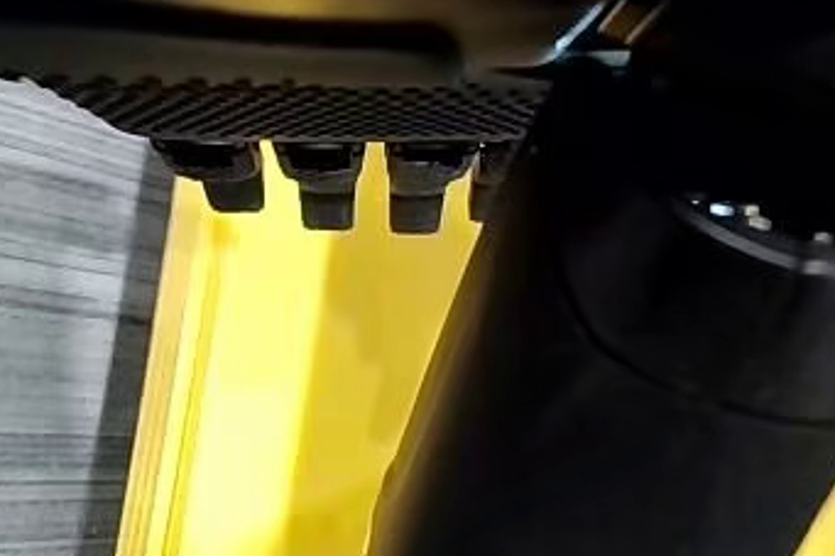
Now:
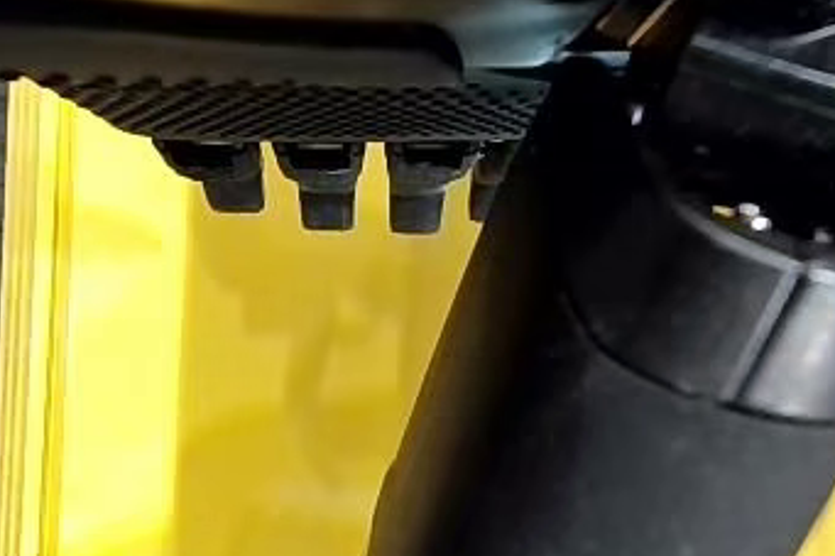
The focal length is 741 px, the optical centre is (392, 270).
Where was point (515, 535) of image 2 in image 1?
on the gripper
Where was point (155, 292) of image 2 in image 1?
[272, 413]
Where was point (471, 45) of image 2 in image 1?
on the gripper
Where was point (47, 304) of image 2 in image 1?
[177, 421]
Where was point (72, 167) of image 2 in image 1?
[213, 298]
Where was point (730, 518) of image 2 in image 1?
on the gripper
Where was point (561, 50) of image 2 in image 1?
on the gripper
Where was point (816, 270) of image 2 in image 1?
on the gripper
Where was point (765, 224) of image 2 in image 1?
on the gripper
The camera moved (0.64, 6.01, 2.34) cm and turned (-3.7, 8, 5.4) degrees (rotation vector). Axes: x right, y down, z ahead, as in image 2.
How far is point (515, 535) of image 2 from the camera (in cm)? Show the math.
Match in image 1: it moves with the camera, so can't triangulate
Depth ~ 6.5 cm
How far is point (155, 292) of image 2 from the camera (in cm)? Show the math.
Match in image 1: (272, 413)
Lens distortion: small
Without the rotation = (272, 413) rotated by (3.7, -8, -5.4) degrees = (177, 383)
Shift in y = 383 - 292 = 91 px
Pixels from centre = 383 - 270 = 113 px
Depth = (focal length * move down - pixels from centre * move ahead) / shift = (741 * 6.01 - 113 * 2.34) / 91 = (4453.41 - 264.42) / 91 = 4188.99 / 91 = 46.0 cm
